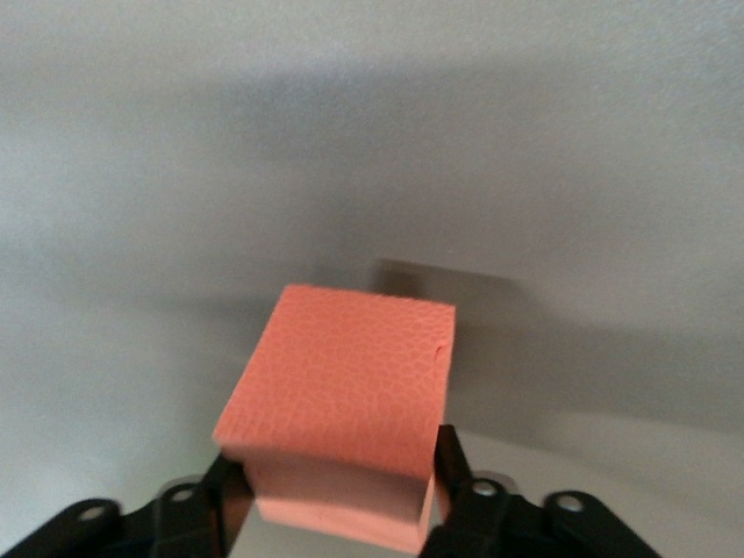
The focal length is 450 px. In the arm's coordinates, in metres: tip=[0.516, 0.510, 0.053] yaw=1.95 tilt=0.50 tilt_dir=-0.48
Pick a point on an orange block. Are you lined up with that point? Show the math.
Orange block: pixel (331, 417)
Going straight down, the gripper lands at: (345, 444)
Offset right in the image: about 0.008 m, after correcting for the viewing angle (in raw pixels, the point is left of the landing spot)
Offset up in the image: about 0.033 m
Image right, in the arm's axes = (cos(yaw), sin(yaw)) = (cos(1.95), sin(1.95)) = (-0.370, 0.929)
Image up, in the arm's axes = (-sin(yaw), cos(yaw)) = (-0.929, -0.370)
Move = offset right * image right + offset up * image up = 0.008 * (-0.370, 0.929) + 0.033 * (-0.929, -0.370) = (-0.034, -0.005) m
Goal = tip + move = (0.516, 0.510) + (-0.034, -0.005) = (0.482, 0.505) m
Distance to move = sqrt((-0.034)^2 + (-0.005)^2) = 0.034 m
Lined up (within 0.02 m)? 0.034 >= 0.02, so no
